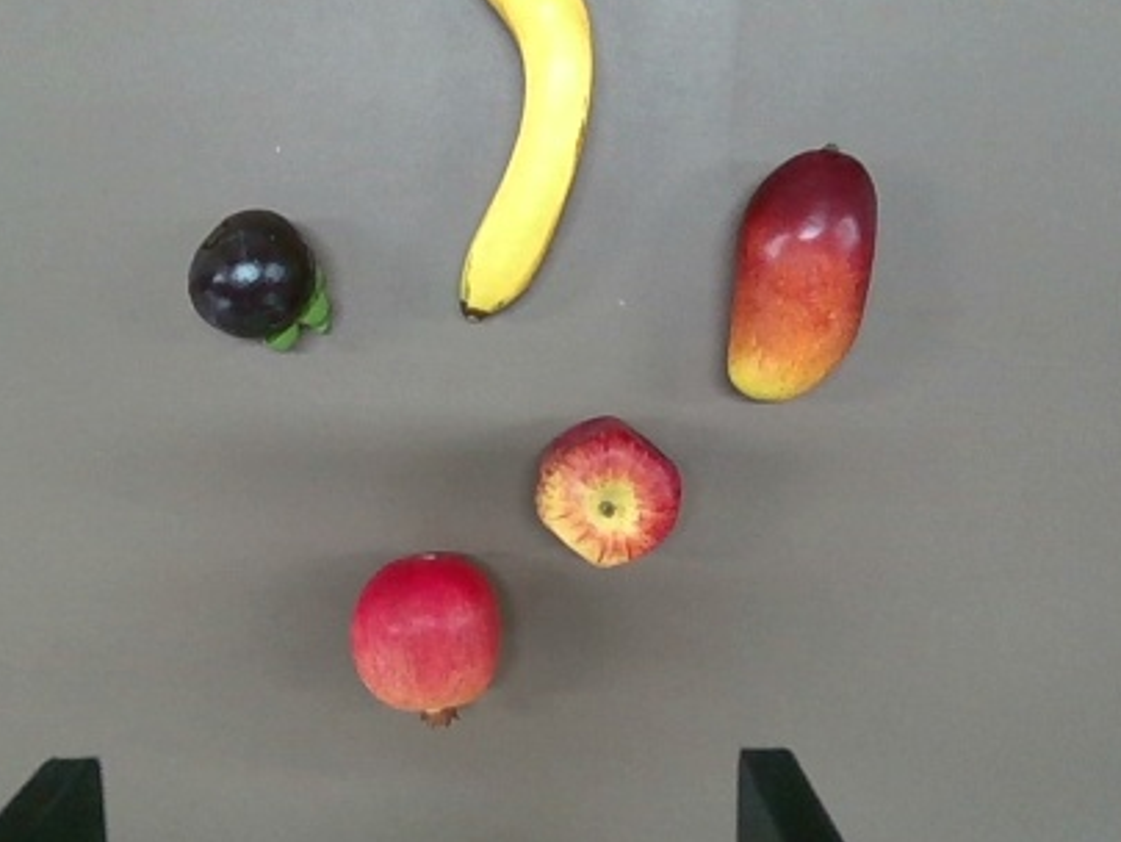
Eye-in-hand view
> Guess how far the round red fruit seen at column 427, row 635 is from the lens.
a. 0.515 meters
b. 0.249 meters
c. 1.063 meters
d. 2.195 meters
a.
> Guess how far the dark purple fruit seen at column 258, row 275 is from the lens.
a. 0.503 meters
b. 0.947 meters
a.
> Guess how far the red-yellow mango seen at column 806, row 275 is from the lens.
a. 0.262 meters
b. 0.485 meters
b.
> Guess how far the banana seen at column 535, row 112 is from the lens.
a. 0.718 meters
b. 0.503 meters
b.
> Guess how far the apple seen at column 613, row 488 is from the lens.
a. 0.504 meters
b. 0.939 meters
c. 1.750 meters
a.
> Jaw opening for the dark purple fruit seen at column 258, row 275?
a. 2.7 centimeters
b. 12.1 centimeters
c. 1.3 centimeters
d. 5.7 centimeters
d.
